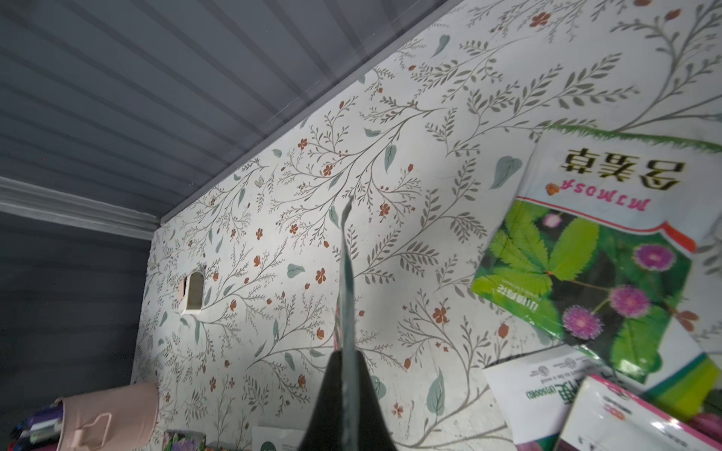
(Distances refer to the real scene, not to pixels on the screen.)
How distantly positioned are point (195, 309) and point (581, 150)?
52.7cm

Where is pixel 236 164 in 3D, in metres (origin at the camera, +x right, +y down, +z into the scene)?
(-0.222, -0.105, 0.498)

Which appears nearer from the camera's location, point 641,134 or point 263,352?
point 641,134

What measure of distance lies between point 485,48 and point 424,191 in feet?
0.521

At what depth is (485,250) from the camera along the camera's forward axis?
222 mm

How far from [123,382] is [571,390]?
0.751 metres

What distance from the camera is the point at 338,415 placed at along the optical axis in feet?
0.211

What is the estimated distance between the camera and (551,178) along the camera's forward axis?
207 mm

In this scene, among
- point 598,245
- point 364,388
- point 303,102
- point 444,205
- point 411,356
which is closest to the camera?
point 364,388

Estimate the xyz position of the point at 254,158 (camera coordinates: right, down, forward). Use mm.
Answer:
(-175, -108, 466)

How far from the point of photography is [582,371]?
0.170 meters

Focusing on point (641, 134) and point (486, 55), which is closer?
point (641, 134)

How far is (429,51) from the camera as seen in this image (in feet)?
1.023

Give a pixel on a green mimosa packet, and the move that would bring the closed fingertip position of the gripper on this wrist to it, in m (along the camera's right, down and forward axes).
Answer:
(586, 273), offset (0.169, -0.016, 0.086)

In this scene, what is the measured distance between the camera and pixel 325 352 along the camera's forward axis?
280 millimetres

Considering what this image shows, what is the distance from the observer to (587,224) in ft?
0.616

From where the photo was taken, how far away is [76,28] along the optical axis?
11.60 inches

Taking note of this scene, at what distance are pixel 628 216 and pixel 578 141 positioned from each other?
64 millimetres
